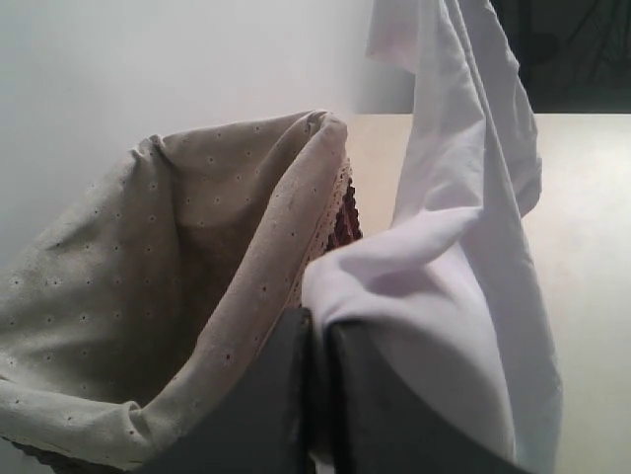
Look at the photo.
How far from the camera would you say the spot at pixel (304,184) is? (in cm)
The depth is 36.7 centimeters.
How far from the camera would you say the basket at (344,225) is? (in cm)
The depth is 45.2 centimeters.
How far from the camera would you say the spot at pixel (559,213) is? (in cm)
The depth is 76.4 centimeters.
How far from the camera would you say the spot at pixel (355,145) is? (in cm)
The depth is 106.8 centimeters.
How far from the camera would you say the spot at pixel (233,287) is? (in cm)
The depth is 30.8 centimeters.
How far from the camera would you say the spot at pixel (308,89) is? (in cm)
The depth is 95.3 centimeters.
